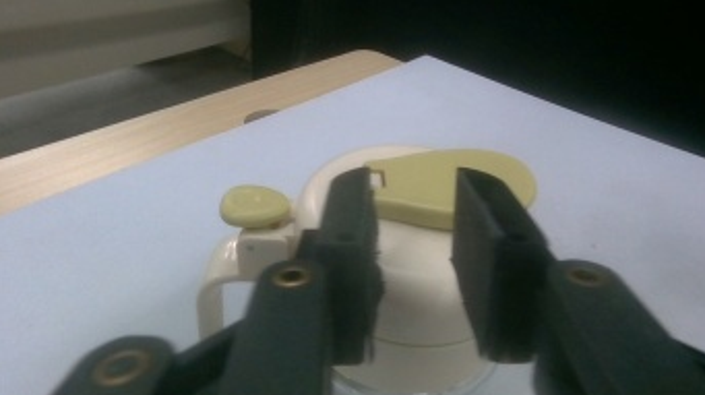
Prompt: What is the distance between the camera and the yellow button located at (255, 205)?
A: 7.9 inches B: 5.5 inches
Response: B

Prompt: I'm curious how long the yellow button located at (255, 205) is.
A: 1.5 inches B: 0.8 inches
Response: B

